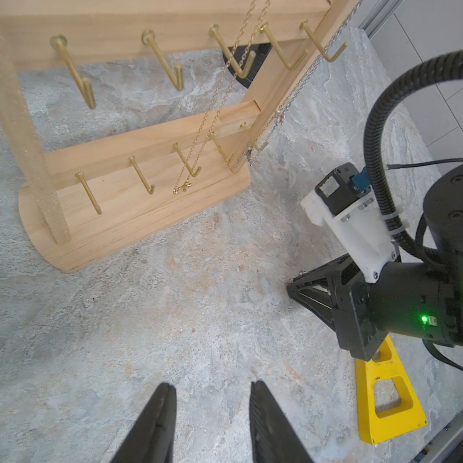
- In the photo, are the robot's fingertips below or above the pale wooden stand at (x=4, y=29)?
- Below
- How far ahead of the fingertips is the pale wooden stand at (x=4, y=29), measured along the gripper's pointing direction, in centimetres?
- Around 4.5 cm
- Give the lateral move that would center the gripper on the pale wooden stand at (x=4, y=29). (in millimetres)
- Left 70 mm
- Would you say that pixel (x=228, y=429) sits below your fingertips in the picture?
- Yes
